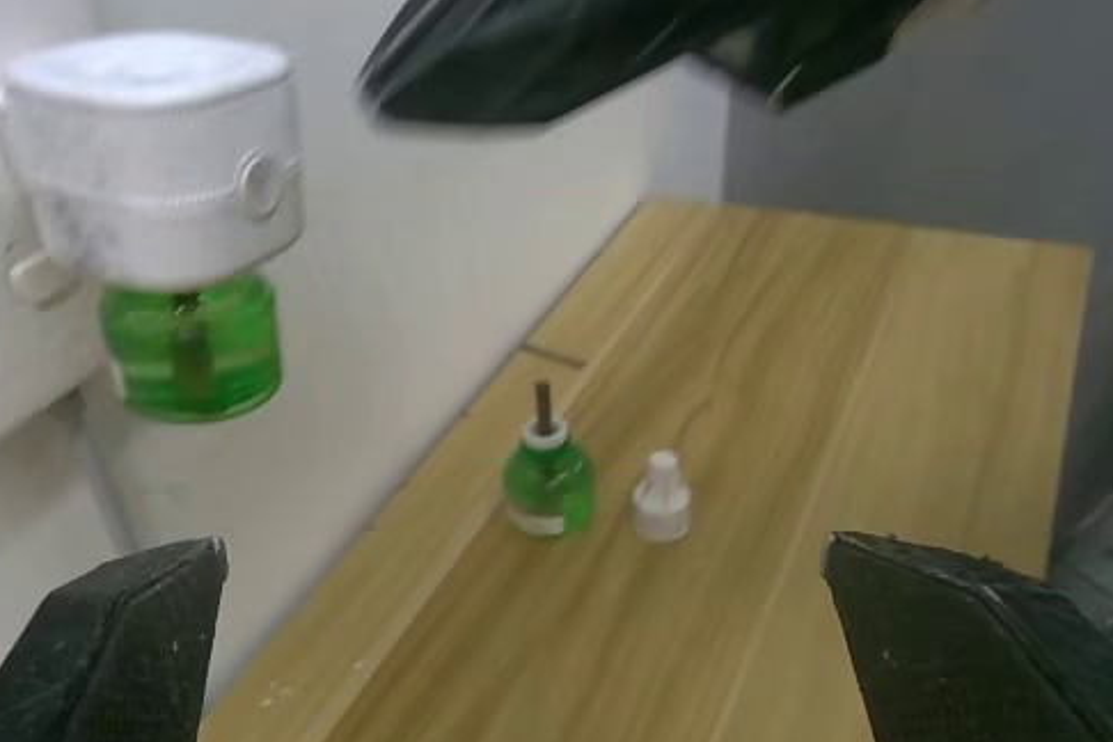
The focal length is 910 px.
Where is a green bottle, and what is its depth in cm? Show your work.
Location: (186, 349)
Edge pixels: (114, 359), (278, 341)
Size in the image = √((278 − 114)² + (359 − 341)²) = 165 px
Actual size ≈ 3.8 cm
Depth = focal length × actual size / size in the image = 910 × 3.8 / 165 = 21.0 cm
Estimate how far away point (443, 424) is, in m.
0.493
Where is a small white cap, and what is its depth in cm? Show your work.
Location: (660, 495)
Edge pixels: (661, 450), (661, 541)
Size in the image = 541 − 450 = 91 px
Actual size ≈ 4.3 cm
Depth = focal length × actual size / size in the image = 910 × 4.3 / 91 = 43.0 cm
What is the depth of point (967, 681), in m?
0.077
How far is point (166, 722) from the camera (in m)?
0.082
